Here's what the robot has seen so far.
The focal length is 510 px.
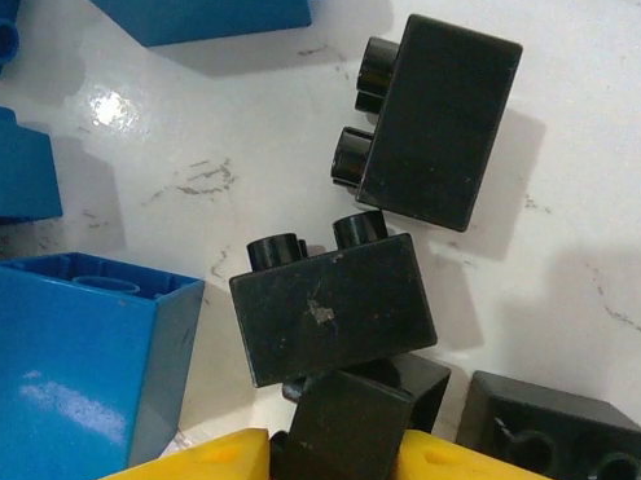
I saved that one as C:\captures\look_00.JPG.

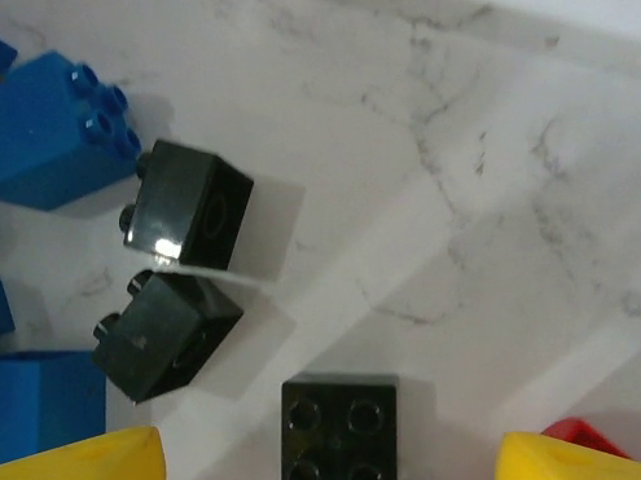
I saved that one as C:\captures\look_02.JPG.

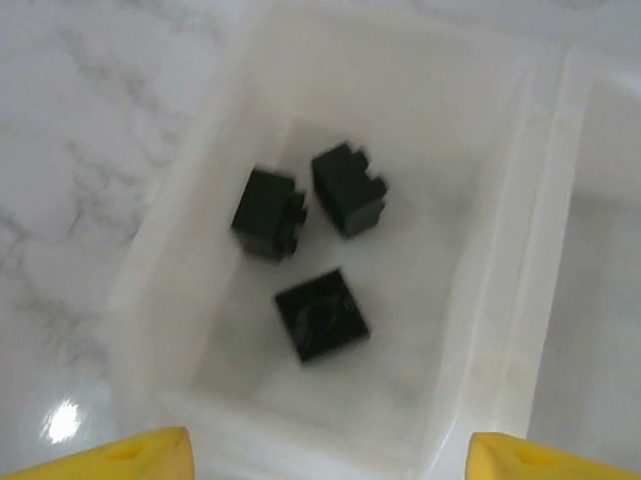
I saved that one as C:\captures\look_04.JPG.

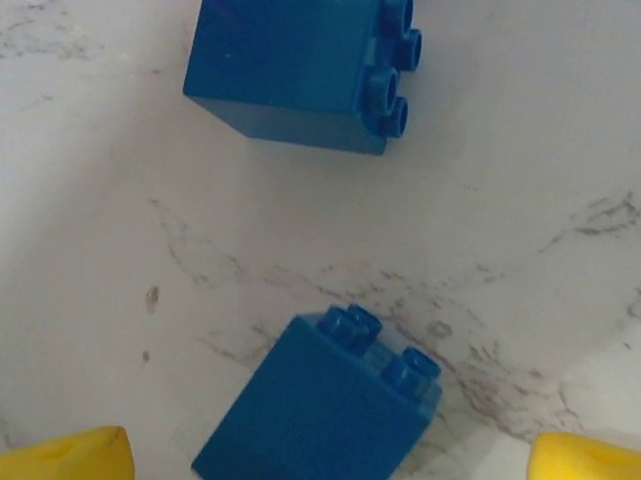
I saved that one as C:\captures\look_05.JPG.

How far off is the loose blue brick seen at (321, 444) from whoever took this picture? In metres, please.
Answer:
0.092 metres.
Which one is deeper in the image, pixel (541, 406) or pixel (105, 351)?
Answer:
Pixel (105, 351).
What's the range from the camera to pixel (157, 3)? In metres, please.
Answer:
0.151 metres.
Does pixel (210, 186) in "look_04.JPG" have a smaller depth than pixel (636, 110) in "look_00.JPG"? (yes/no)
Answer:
No.
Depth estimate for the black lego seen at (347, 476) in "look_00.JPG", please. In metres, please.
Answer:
0.083 metres.
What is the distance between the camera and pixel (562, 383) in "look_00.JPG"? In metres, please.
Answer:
0.114 metres.
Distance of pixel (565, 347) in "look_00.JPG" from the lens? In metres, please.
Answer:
0.113 metres.
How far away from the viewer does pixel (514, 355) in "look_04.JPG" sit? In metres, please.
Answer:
0.146 metres.
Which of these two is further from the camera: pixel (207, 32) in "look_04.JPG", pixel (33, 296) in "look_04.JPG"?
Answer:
Pixel (207, 32) in "look_04.JPG".
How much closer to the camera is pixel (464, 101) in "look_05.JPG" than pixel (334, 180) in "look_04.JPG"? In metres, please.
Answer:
0.100 metres.
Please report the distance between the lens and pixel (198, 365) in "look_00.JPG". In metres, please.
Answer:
0.118 metres.
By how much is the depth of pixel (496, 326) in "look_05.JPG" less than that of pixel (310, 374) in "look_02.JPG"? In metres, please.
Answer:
0.043 metres.
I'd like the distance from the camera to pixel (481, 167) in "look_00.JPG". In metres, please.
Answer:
0.083 metres.
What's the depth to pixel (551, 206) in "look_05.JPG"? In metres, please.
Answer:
0.113 metres.
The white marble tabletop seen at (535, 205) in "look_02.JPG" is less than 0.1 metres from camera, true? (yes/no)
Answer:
No.
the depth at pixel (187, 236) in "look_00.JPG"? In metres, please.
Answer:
0.117 metres.
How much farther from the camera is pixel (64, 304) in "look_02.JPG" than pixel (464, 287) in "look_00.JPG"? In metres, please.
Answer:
0.061 metres.
